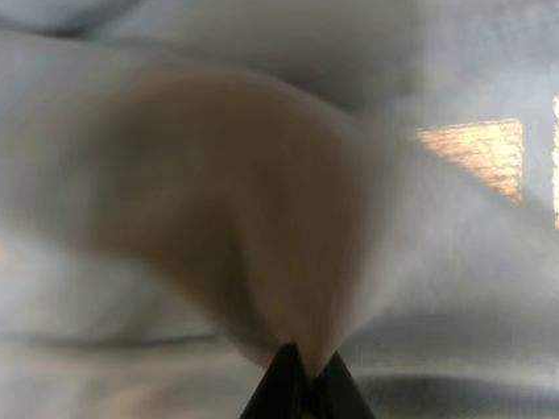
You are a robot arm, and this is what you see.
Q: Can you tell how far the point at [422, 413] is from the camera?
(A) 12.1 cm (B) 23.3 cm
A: A
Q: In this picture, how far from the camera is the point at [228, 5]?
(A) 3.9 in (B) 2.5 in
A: A
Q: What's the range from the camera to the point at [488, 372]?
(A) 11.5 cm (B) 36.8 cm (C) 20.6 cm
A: A
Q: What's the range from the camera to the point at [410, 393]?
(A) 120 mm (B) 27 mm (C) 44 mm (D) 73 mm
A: A
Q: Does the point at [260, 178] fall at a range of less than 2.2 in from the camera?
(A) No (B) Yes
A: A
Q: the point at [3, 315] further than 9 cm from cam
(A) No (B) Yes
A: B
